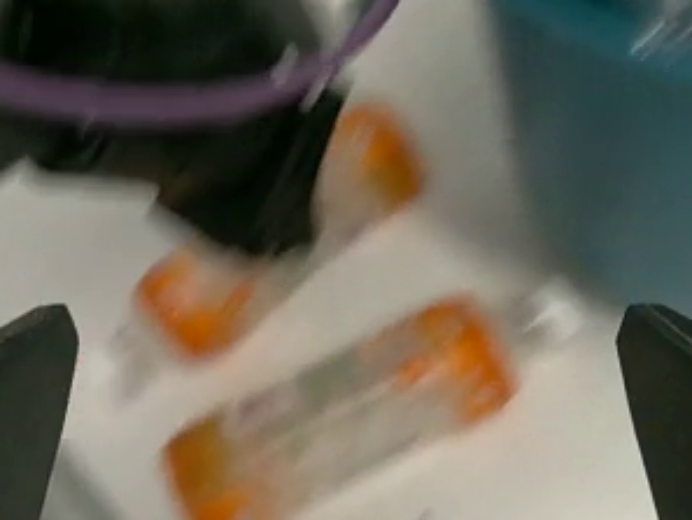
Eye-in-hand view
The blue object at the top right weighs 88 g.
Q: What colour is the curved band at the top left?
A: purple
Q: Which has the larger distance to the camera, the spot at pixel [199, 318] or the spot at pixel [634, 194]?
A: Of the spot at pixel [199, 318] and the spot at pixel [634, 194], the more remote from the camera is the spot at pixel [199, 318].
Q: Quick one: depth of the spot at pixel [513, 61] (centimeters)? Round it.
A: The spot at pixel [513, 61] appears at a camera distance of 34cm.
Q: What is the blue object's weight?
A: 88 g
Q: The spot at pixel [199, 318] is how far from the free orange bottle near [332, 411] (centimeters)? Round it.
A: Between the free orange bottle near [332, 411] and the spot at pixel [199, 318], the distance is 9cm.
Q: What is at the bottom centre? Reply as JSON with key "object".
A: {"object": "clear item with orange ends"}
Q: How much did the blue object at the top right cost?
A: The photo can't show what it cost, so I can't tell.
